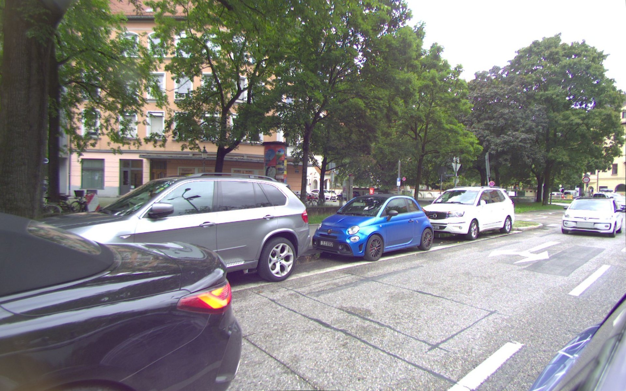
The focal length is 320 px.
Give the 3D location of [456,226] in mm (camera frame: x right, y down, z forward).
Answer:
(4869, 1099, 10646)

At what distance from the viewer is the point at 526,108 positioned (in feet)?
99.6

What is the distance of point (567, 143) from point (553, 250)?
30054mm

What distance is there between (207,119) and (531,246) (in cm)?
1726

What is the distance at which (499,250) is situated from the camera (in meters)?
8.68

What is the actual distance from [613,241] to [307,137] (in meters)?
11.4

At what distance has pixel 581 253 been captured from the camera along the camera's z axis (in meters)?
8.42

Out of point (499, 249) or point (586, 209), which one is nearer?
point (499, 249)

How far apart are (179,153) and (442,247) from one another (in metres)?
25.5

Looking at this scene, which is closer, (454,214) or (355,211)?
(355,211)

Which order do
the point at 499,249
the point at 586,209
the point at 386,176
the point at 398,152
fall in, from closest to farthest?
the point at 499,249, the point at 586,209, the point at 398,152, the point at 386,176

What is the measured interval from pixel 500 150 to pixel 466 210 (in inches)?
915

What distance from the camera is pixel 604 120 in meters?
31.9

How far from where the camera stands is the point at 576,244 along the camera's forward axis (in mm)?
9862

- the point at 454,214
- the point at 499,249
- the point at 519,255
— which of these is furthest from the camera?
the point at 454,214

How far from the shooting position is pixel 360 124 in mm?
12493

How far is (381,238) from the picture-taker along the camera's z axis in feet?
24.2

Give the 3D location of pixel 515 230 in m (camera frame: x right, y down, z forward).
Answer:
(8.60, 1.55, 13.44)

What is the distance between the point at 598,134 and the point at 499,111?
30.3 feet

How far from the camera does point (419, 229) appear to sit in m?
8.42

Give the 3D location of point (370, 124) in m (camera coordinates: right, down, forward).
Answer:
(2.38, -2.51, 12.48)

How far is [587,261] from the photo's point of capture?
7.35m

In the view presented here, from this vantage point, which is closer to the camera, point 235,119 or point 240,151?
point 235,119
